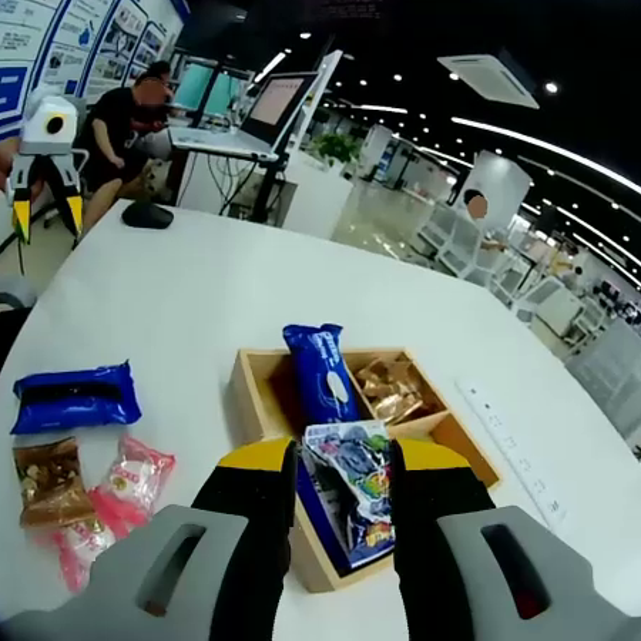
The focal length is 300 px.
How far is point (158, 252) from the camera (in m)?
0.387
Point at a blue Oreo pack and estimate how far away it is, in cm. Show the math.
Position in the image: (322, 376)
Edge pixels: (296, 378), (345, 368)
Apparent size = √((345 − 296)² + (378 − 368)²) = 50 px
Physical size ≈ 4.3 cm
Depth = focal length × physical size ÷ apparent size = 300 × 4.3 ÷ 50 = 25.8 cm
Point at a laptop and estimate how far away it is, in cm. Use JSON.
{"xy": [255, 141], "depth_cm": 69.0}
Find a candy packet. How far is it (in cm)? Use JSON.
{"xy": [94, 398], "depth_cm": 14.7}
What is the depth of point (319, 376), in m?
0.243
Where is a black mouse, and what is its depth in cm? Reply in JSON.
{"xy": [141, 214], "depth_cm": 41.7}
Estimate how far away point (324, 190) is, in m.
1.925
